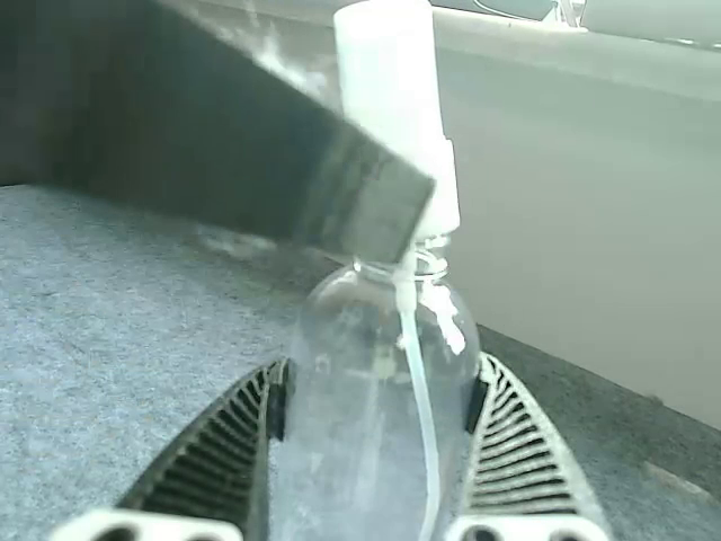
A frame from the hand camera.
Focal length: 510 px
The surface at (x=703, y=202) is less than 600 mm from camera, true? yes
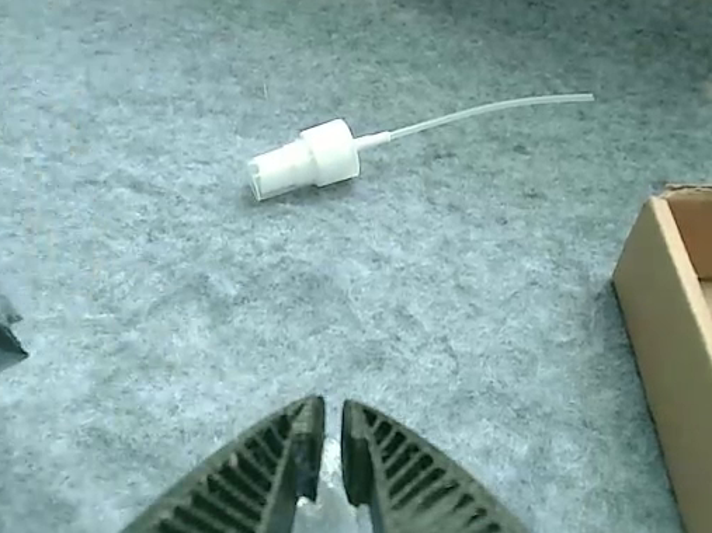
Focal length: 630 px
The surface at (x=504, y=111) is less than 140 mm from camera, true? no
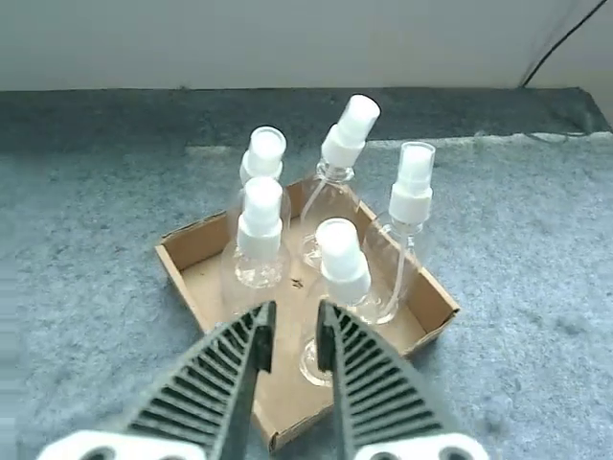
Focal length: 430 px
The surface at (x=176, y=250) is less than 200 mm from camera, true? no
